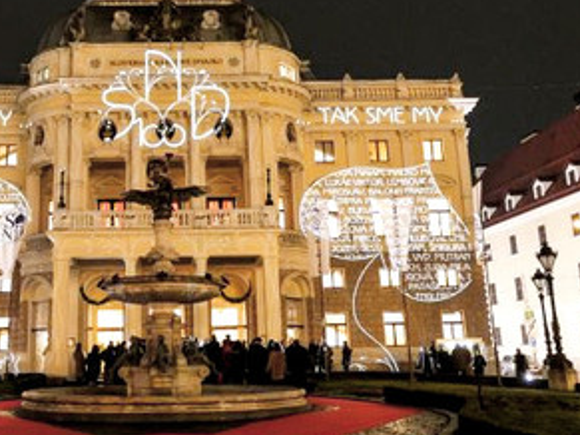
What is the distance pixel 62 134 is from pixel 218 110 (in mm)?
9216

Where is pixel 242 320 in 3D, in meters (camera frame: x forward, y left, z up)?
(36.07, 2.92, -5.96)

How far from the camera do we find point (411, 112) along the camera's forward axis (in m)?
42.2

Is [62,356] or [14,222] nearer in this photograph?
[62,356]

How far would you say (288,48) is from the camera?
137 ft

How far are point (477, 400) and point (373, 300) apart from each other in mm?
22418

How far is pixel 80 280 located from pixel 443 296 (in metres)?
21.2

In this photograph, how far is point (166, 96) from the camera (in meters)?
36.5

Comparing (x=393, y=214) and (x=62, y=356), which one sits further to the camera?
(x=393, y=214)

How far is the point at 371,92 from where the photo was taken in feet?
138

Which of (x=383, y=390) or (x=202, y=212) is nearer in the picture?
(x=383, y=390)

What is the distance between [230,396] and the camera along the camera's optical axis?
15243 millimetres

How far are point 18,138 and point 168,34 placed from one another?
11483mm

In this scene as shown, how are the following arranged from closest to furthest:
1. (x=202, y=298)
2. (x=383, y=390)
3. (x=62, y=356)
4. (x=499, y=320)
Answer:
(x=202, y=298), (x=383, y=390), (x=62, y=356), (x=499, y=320)

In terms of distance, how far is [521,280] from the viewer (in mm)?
54921

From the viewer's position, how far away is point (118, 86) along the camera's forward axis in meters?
35.0

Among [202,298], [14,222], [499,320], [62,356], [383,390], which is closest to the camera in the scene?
[202,298]

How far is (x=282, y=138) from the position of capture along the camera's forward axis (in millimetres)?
38085

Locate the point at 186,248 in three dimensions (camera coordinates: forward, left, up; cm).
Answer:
(3036, 522, -152)

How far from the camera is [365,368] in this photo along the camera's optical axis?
122 ft

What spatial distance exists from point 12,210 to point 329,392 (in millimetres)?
22169

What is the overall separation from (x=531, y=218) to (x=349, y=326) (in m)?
22.7

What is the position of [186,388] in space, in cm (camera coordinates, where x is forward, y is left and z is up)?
(1575, 271, -440)
